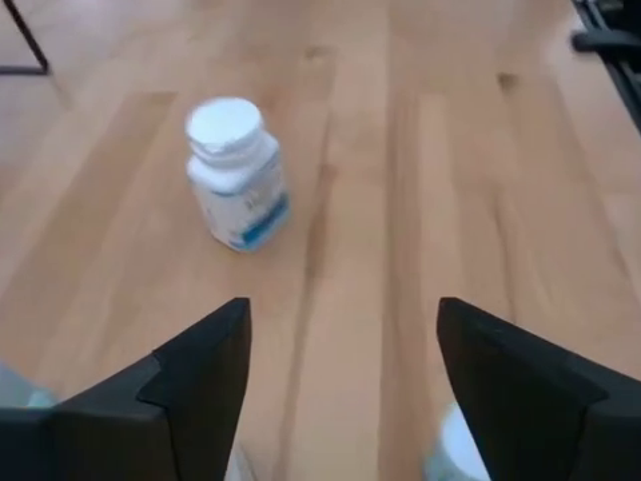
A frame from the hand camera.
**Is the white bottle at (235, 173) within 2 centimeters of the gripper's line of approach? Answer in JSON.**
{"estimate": false}

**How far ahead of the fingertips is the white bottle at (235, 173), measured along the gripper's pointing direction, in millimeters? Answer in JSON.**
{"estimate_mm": 129}

